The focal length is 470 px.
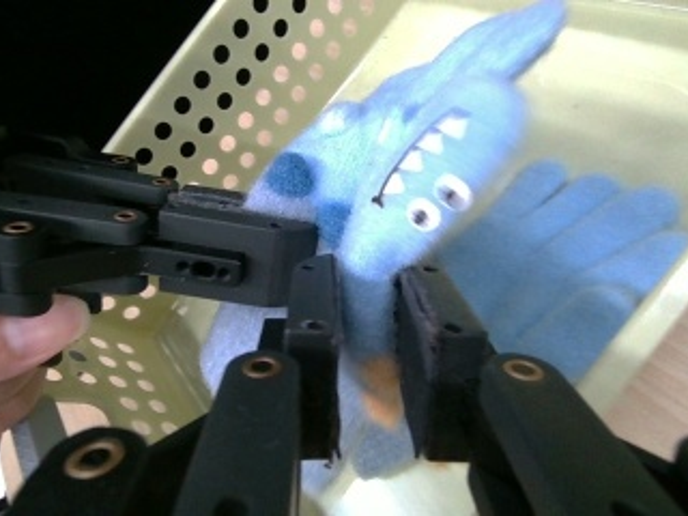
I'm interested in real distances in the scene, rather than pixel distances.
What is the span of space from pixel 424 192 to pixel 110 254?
0.07 m

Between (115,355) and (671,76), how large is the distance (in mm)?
267

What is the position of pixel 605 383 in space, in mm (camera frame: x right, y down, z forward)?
(41, 20, 76)

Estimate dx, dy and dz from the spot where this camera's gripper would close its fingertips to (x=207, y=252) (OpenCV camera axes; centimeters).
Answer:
(-3.6, -1.0, -0.1)

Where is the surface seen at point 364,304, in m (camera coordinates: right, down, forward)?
(0.004, 0.009, 0.096)

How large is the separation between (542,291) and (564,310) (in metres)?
0.01

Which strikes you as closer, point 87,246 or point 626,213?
point 87,246

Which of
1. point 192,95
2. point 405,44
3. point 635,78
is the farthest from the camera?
point 405,44

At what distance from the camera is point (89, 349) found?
0.707ft

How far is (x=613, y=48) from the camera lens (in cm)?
19.6

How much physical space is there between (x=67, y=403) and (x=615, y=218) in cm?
21.7

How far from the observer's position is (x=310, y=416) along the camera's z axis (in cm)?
6.9

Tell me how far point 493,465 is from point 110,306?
0.747 ft

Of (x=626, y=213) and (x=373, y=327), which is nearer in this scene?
(x=373, y=327)

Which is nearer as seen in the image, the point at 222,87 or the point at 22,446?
the point at 22,446

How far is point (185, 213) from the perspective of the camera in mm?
111

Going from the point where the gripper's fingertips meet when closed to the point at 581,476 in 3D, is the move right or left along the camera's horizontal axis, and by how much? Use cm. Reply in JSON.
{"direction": "right", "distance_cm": 2.1}

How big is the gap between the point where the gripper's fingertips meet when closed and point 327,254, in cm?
1.3

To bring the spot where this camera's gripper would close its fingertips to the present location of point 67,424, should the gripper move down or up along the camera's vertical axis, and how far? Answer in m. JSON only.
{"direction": "down", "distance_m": 0.055}

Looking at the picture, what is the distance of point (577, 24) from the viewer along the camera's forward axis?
20.8 cm

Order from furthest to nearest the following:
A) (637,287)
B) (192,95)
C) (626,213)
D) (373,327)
(192,95), (626,213), (637,287), (373,327)

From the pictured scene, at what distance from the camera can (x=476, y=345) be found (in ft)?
0.23

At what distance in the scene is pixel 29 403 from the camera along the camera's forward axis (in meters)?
0.15

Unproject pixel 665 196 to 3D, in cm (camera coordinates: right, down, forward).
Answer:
(11.0, -2.1, 16.6)

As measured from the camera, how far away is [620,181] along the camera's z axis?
175mm

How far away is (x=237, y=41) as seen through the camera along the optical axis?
0.21 m
